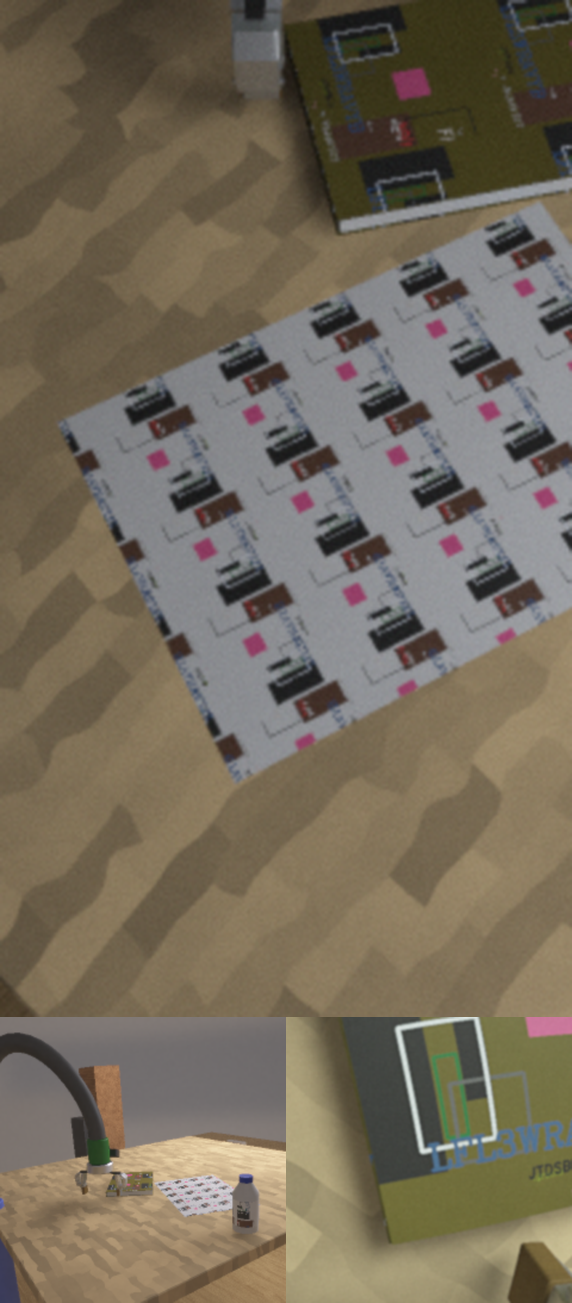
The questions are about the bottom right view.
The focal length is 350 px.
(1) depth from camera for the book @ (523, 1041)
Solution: About 3.6 inches.
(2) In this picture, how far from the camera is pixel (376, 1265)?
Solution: About 4.8 inches from the camera.
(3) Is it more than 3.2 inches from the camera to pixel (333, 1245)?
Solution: yep
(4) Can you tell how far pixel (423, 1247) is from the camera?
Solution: Roughly 4.8 inches from the viewpoint.
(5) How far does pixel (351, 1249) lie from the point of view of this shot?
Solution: That's 4.6 inches.
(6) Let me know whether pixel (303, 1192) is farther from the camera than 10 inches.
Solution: nope
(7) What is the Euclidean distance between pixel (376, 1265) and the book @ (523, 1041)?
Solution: Best guess: 3.5 inches.
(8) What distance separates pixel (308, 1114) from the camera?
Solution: 4.1 inches or so.
